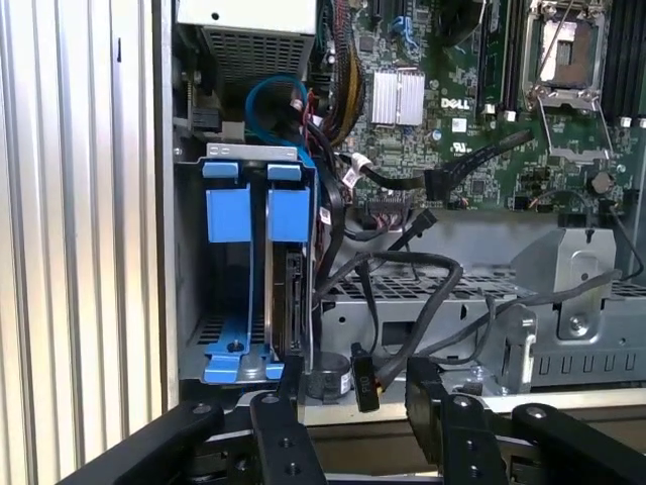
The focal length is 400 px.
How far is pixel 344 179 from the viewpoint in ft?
0.87

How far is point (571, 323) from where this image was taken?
301 millimetres

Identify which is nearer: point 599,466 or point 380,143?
point 599,466

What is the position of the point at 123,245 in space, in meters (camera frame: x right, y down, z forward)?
(-0.170, -0.002, 0.337)

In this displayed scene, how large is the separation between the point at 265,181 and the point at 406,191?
7.06 inches

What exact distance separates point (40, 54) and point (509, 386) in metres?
0.42

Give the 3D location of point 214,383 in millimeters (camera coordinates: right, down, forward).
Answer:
(-56, 70, 203)

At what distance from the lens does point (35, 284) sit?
1.079 ft

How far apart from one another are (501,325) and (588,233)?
10.7 centimetres

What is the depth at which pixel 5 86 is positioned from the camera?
1.011ft

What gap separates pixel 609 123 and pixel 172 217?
39.7 cm

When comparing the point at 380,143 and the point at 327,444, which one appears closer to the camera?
the point at 327,444

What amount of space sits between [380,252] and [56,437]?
0.33 meters

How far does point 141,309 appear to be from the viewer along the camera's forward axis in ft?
1.13

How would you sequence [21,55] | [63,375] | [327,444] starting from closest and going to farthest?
[327,444] → [21,55] → [63,375]

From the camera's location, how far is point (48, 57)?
311 mm

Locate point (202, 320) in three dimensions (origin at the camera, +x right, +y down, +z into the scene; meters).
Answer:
(-0.088, 0.053, 0.287)

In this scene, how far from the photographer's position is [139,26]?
32.1 centimetres

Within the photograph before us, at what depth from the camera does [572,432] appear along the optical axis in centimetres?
9.5

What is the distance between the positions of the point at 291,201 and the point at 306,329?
7.1 cm

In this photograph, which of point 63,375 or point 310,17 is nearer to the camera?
point 310,17

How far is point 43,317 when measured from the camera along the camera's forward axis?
33.3cm

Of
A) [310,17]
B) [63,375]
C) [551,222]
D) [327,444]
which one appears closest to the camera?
[310,17]
